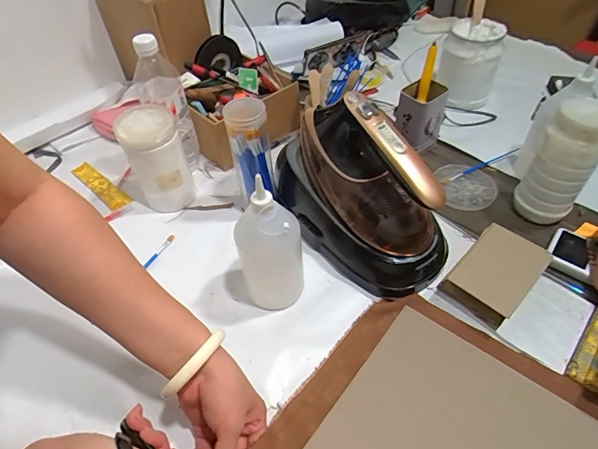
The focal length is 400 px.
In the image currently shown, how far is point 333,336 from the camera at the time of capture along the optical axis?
1.655 ft

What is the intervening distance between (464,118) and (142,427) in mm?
806

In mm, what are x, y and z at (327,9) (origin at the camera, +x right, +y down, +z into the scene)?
(71, -545, 1003)

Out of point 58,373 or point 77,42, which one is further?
point 77,42

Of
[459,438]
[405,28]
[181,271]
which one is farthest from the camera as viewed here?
[405,28]

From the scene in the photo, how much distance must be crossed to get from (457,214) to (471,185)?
3.16 inches

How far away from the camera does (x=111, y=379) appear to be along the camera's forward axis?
475mm

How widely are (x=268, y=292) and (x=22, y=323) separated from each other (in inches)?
13.06

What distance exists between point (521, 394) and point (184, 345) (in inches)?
14.96

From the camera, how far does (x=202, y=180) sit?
72.1cm

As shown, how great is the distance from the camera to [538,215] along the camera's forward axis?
0.62 meters

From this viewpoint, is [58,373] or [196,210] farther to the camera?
[196,210]

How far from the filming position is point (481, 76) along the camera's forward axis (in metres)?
0.80

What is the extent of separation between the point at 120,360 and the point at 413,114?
59.0 cm

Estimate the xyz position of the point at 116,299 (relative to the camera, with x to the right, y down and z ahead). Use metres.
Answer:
(-0.172, 0.071, 0.372)

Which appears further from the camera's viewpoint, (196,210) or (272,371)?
(196,210)

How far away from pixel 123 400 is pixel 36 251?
213mm

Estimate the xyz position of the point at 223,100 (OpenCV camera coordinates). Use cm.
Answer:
(-14.2, -23.4, 75.0)

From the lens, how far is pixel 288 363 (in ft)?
1.58

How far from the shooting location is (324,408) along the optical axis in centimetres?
45.1

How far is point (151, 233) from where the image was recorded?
65.8 centimetres

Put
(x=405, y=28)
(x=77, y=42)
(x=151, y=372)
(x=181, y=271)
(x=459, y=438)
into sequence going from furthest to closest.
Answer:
(x=405, y=28)
(x=77, y=42)
(x=181, y=271)
(x=151, y=372)
(x=459, y=438)

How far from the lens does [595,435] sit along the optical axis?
423mm
